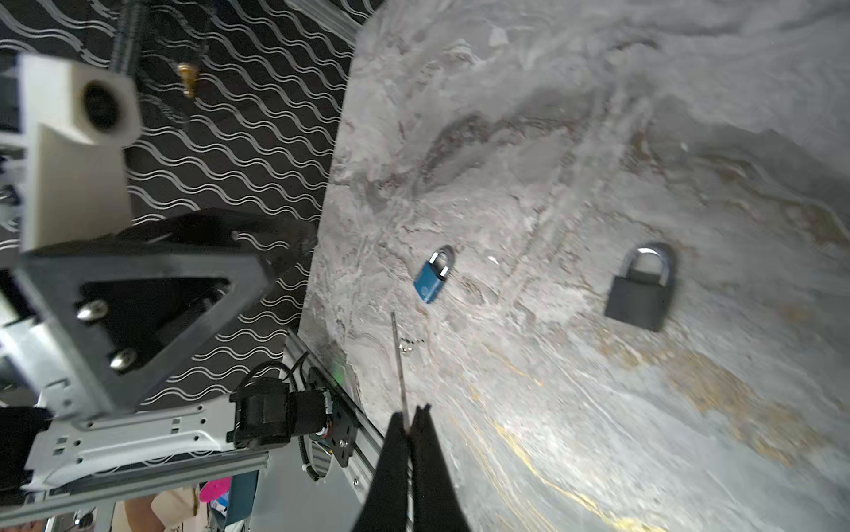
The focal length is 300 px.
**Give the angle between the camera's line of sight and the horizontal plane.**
~40°

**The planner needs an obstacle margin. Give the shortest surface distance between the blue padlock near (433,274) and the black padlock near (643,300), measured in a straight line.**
~16.6 cm

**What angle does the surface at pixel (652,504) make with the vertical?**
~90°

